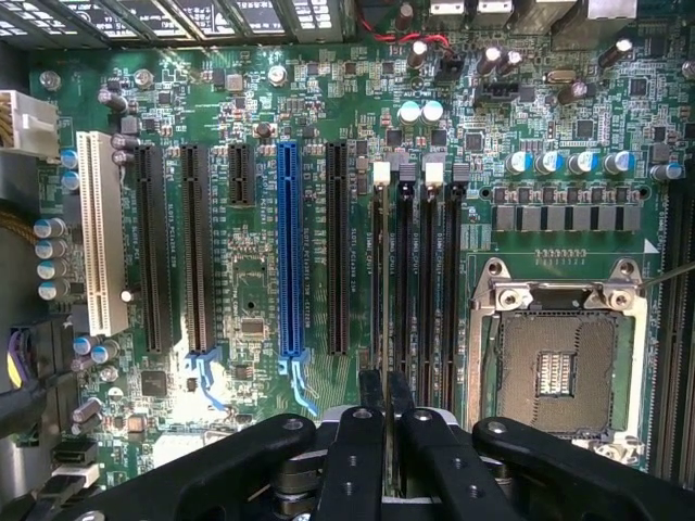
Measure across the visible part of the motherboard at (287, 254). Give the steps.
Physical span ≈ 26.9 cm
Opposite edges: (41, 262), (666, 243)
Apparent span = √((666 − 41)² + (262 − 243)²) = 625 px
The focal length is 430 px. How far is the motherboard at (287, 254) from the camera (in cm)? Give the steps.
Depth = focal length × physical span / apparent span = 430 × 26.9 / 625 = 18.5 cm
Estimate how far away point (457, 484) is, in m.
0.076
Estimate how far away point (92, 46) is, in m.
0.178
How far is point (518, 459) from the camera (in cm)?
9.3
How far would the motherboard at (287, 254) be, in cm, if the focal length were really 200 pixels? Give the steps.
Depth = focal length × physical span / apparent span = 200 × 26.9 / 625 = 8.6 cm
